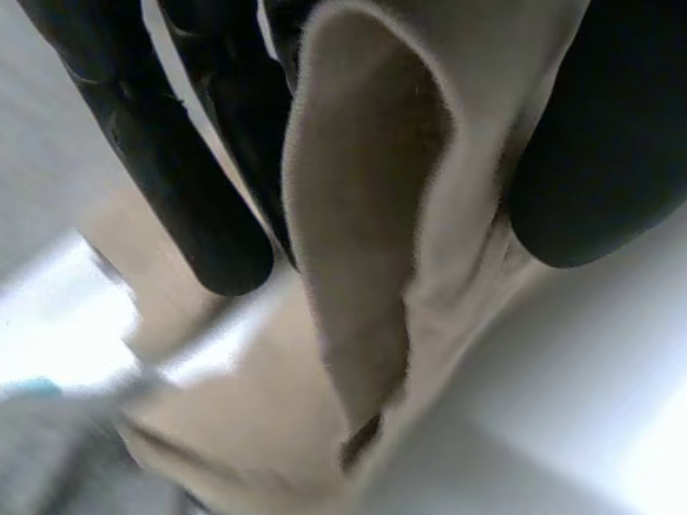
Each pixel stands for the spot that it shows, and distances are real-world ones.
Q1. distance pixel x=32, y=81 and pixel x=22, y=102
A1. About 2.0 centimeters

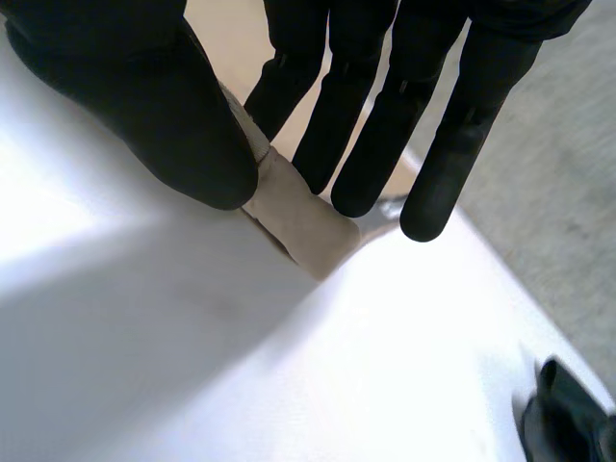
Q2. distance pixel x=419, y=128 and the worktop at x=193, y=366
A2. About 54.4 centimeters

